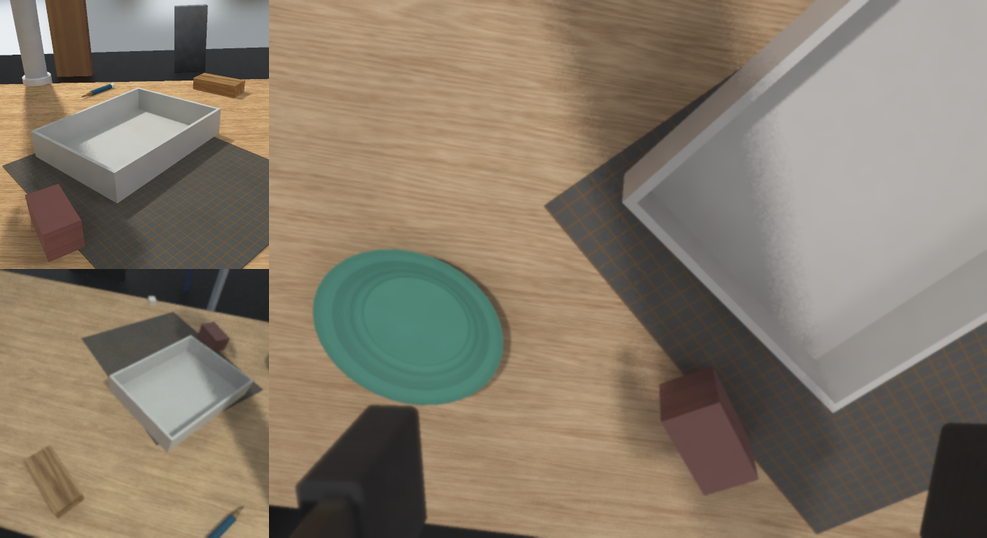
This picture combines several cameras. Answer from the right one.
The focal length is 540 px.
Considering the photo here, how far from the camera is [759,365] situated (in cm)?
44.4

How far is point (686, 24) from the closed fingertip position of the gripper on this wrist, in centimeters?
29.8

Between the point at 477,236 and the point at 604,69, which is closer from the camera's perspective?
the point at 604,69

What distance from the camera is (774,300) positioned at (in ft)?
1.35

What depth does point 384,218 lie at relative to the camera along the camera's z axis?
15.41 inches

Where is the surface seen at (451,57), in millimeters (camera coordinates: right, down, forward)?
(-111, -133, 339)

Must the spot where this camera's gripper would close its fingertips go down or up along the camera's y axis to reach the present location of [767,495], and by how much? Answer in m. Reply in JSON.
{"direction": "down", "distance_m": 0.183}

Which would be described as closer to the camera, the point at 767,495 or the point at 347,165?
the point at 347,165

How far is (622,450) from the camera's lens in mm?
495

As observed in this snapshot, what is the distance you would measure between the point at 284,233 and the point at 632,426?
0.32 meters

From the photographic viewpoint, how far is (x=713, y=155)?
0.36 m

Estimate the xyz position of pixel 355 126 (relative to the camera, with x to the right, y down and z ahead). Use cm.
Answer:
(-18.2, -9.5, 36.0)

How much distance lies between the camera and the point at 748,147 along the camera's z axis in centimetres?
35.7

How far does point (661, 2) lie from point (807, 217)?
172 millimetres

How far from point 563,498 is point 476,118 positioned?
367 millimetres

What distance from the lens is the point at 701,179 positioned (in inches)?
14.48

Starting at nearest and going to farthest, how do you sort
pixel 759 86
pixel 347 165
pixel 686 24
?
1. pixel 759 86
2. pixel 686 24
3. pixel 347 165

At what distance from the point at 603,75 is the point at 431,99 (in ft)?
0.37

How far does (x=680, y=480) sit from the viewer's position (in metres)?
0.51

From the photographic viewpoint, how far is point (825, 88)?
338mm

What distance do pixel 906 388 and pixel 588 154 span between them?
32.7 cm

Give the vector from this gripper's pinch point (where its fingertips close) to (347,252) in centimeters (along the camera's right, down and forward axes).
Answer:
(-21.9, -4.8, 31.1)

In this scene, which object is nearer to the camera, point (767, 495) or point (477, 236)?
point (477, 236)

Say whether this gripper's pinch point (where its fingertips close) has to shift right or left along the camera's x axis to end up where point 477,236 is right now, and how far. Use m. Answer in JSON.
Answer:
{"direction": "left", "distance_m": 0.118}

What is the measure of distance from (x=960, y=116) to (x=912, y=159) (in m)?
0.04

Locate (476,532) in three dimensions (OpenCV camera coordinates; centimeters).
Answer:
(-52.4, 91.7, 187.7)

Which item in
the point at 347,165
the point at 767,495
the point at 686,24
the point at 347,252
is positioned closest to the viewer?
the point at 686,24
